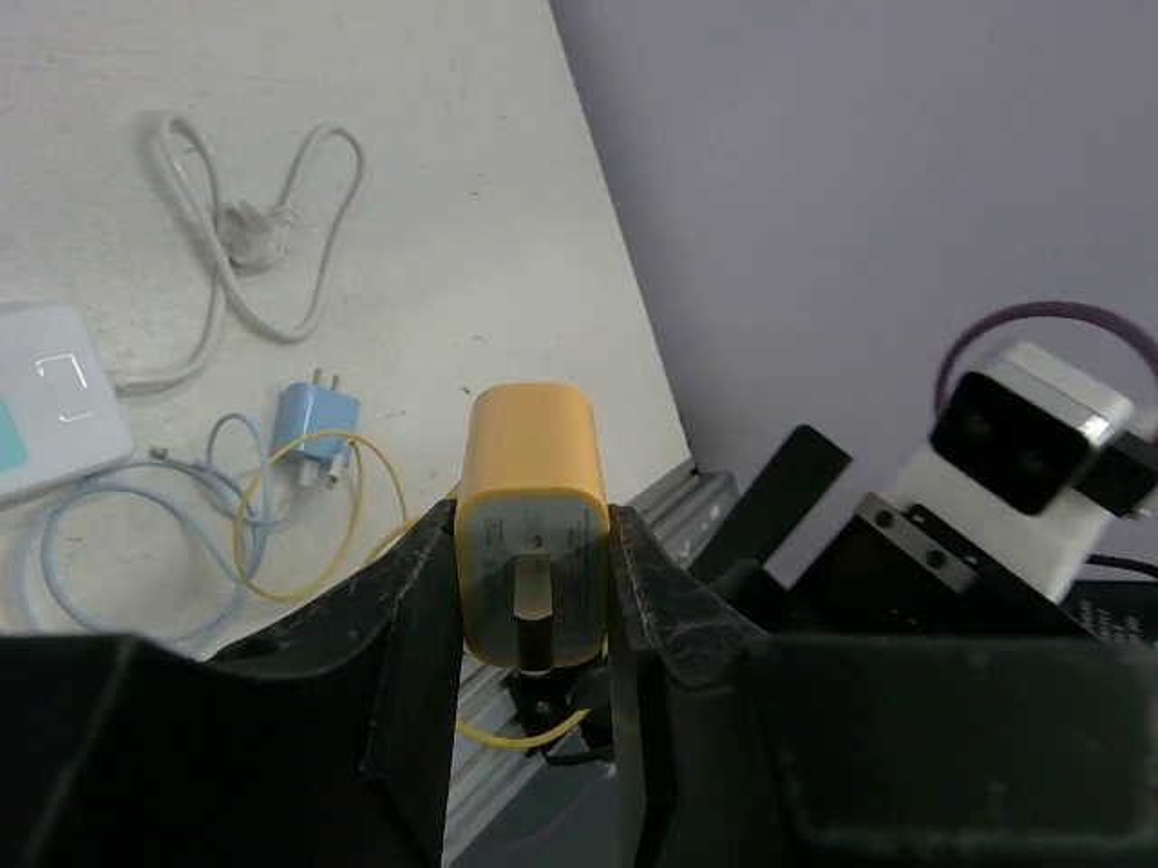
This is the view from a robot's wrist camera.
Would a person carrying the yellow plug at 529,516 over to the small blue plug at 317,413 have to move it toward the right or the left side of the photo?
(A) left
(B) right
A
Would getting the yellow plug at 529,516 to the small blue plug at 317,413 involve moving it closer to the camera or farther from the camera?
(A) farther
(B) closer
A
is the yellow plug at 529,516 too wide for a gripper opening of 2 inches?
(A) No
(B) Yes
A
